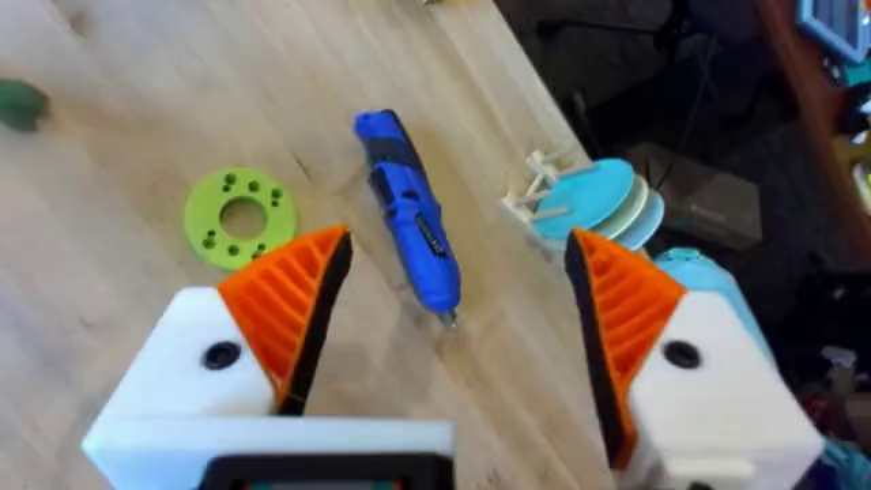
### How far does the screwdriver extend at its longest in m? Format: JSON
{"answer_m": 0.219}

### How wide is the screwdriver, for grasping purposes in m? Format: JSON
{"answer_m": 0.056}

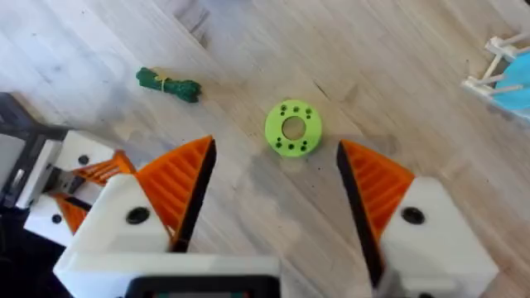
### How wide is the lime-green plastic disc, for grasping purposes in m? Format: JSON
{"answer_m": 0.088}

